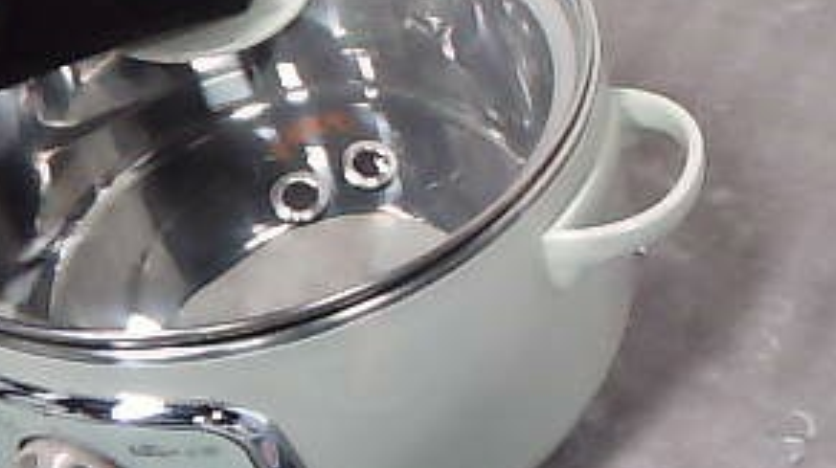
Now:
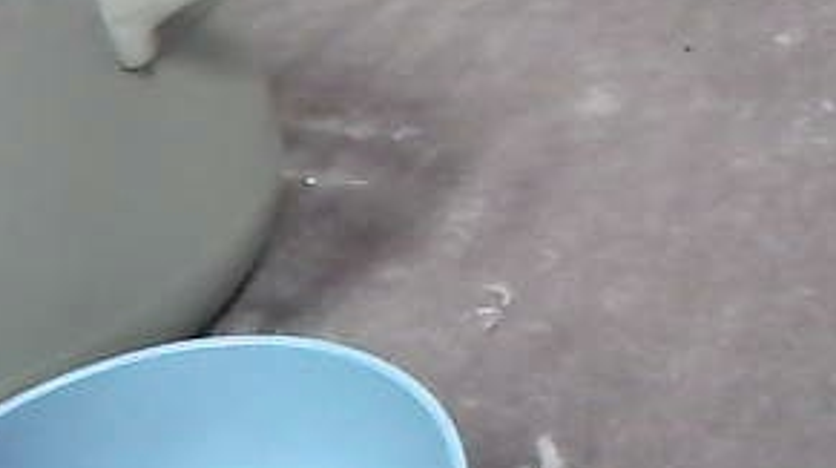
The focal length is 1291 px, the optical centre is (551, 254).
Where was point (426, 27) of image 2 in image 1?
[739, 44]
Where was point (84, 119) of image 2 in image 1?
[522, 335]
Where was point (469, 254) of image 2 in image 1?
[779, 366]
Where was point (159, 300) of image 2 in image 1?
[548, 434]
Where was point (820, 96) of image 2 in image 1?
out of view
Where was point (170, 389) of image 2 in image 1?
out of view
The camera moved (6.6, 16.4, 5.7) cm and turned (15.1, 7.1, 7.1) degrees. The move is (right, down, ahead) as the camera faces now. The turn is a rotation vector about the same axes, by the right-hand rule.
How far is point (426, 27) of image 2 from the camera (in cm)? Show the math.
In image 1: (739, 44)
Lens distortion: small
Without the rotation = (739, 44) rotated by (-15.1, -7.1, -7.1) degrees = (570, 375)
Shift in y = 375 - 27 = 348 px
Pixels from centre = 375 - 254 = 121 px
Depth = (focal length * move down - pixels from centre * move ahead) / shift = (1291 * 16.4 - 121 * 5.7) / 348 = (21172.4 - 689.7) / 348 = 20482.7 / 348 = 58.9 cm
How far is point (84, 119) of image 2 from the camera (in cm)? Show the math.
In image 1: (522, 335)
Lens distortion: small
Without the rotation = (522, 335) rotated by (-15.1, -7.1, -7.1) degrees = (387, 707)
Shift in y = 707 - 119 = 588 px
Pixels from centre = 707 - 254 = 453 px
Depth = (focal length * move down - pixels from centre * move ahead) / shift = (1291 * 16.4 - 453 * 5.7) / 588 = (21172.4 - 2582.1) / 588 = 18590.3 / 588 = 31.6 cm
